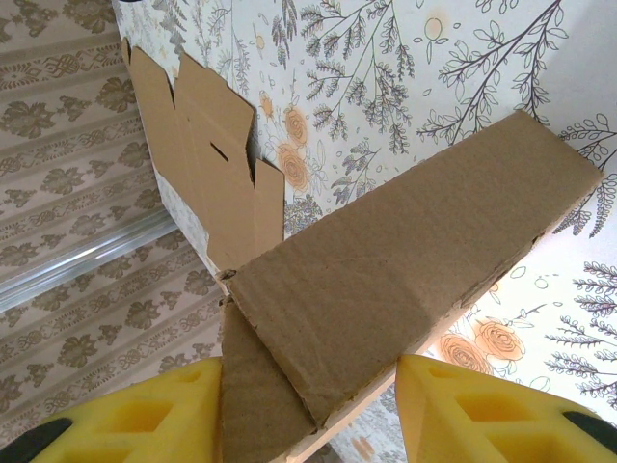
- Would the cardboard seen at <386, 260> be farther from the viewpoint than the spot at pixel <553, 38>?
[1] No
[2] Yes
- 1
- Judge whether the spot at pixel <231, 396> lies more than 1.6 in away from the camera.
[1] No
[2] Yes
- 2
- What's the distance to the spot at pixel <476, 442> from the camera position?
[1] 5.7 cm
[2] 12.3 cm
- 1
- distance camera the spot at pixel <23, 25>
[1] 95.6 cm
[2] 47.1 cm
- 2
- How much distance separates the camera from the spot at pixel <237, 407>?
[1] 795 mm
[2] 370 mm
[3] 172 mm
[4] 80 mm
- 4
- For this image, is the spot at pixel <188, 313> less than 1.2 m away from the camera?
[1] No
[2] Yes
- 2
